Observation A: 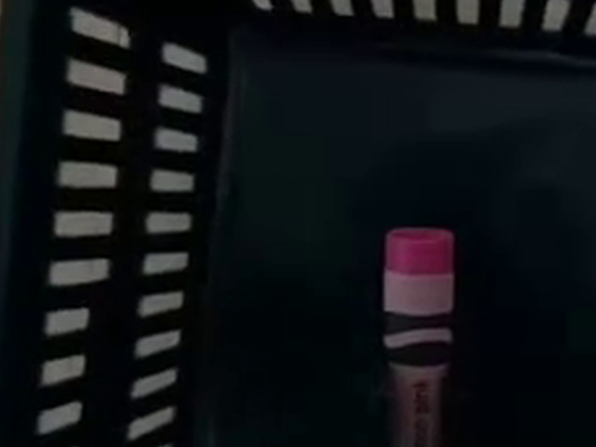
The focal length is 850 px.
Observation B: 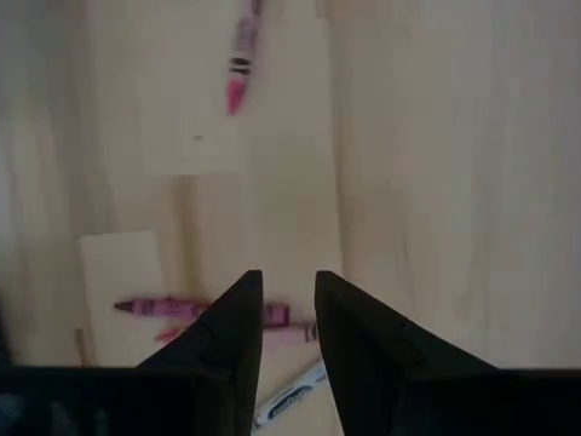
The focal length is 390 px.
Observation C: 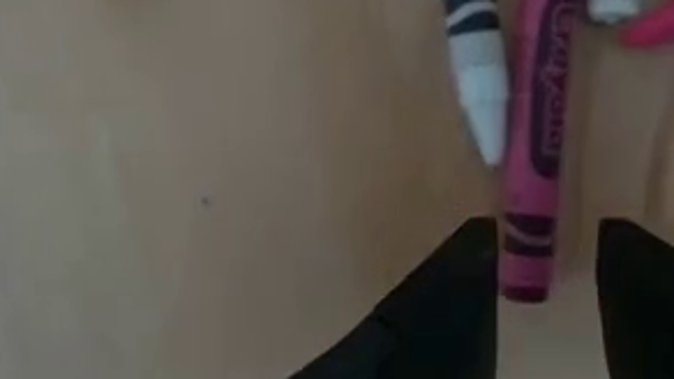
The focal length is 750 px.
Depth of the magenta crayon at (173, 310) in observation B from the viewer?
19.7 cm

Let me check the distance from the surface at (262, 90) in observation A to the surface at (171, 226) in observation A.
3.0 cm

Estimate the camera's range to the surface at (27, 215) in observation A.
11.0 cm

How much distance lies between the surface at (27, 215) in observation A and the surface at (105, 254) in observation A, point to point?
1.9 cm

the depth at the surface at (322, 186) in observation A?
15.3 cm

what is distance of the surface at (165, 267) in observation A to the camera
14.5 cm

